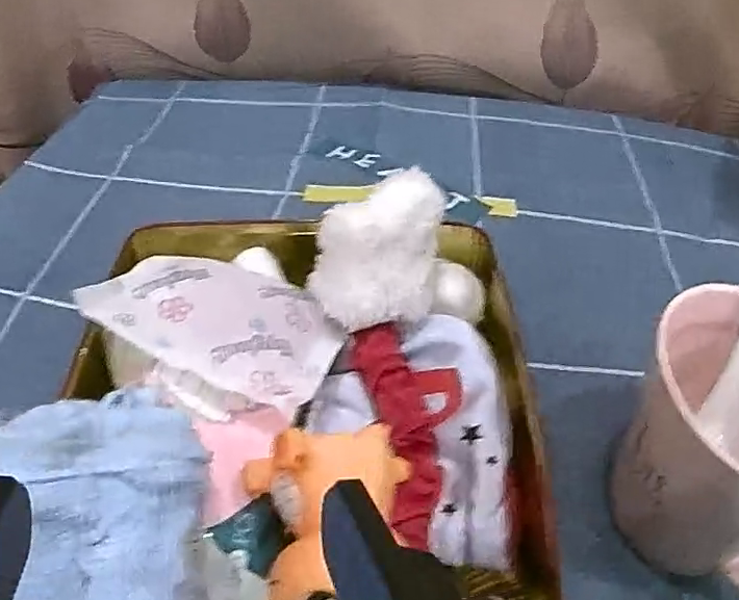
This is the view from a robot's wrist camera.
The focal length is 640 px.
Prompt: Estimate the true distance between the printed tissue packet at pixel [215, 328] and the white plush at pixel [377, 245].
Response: roughly 2.8 inches

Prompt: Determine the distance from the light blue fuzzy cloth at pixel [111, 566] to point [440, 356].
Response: About 6.0 inches apart.

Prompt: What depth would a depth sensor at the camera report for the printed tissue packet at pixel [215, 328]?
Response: The depth is 9.6 inches.

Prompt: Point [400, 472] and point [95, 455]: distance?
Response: I'd say 4.0 inches.

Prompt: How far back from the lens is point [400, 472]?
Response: About 8.4 inches.

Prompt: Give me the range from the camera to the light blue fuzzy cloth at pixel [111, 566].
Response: It's about 6.4 inches away.

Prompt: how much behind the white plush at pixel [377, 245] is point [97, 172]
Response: Depth difference is 6.6 inches.

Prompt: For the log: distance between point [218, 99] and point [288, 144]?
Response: I'd say 3.9 inches.

